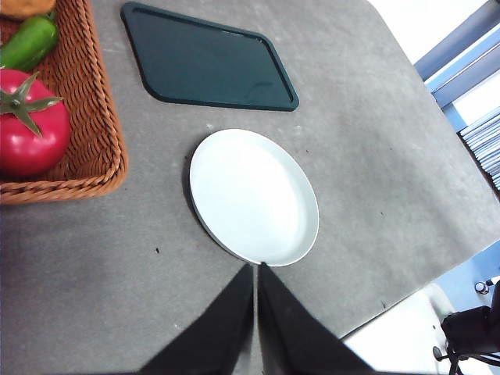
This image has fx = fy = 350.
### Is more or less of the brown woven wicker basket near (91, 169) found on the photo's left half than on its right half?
more

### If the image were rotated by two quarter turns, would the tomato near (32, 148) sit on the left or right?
right

